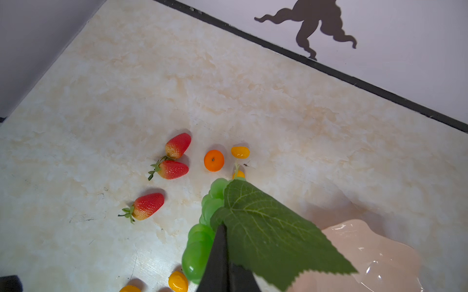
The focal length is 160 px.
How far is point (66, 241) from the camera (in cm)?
31.4
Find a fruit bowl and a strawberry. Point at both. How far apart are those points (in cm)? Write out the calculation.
Fruit bowl: at (385, 262), depth ≈ 29.6 cm
Strawberry: at (148, 203), depth ≈ 31.2 cm
Offset in the image plane ≈ 44.7 cm
Depth offset = 31.2 − 29.6 = 1.6 cm
Total distance = √(offset in the image plane² + depth offset²) = √(44.7² + 1.6²) = 44.7 cm
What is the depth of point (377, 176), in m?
0.365
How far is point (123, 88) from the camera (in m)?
0.399
